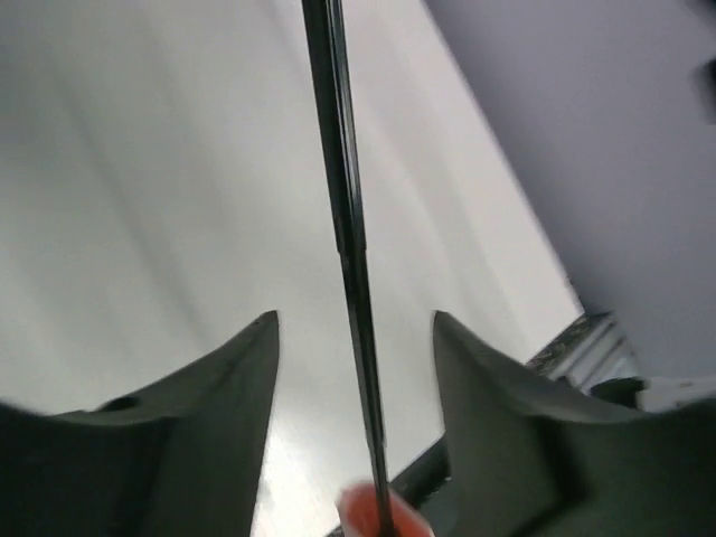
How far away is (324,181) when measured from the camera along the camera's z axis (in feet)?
1.57

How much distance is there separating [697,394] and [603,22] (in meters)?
0.53

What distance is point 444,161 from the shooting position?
62.1 centimetres

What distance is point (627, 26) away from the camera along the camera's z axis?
2.018 ft

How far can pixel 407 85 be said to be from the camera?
0.64m

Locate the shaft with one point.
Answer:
[349,257]

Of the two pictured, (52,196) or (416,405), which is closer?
(52,196)

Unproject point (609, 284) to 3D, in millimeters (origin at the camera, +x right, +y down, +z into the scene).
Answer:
(416, 35, 729)

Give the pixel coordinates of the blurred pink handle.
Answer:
(364, 515)

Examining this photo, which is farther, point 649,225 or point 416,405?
point 649,225

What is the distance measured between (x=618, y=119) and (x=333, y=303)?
1.757 ft

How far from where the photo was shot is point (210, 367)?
0.10m

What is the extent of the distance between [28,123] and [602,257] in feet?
2.53

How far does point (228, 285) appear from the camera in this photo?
37.3 centimetres

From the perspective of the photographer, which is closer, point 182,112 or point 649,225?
point 182,112

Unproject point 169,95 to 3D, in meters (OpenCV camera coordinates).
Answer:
(-0.178, -0.156, 0.405)

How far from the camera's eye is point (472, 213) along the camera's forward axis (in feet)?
2.02

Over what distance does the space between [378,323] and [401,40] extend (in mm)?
458

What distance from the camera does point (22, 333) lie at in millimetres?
281
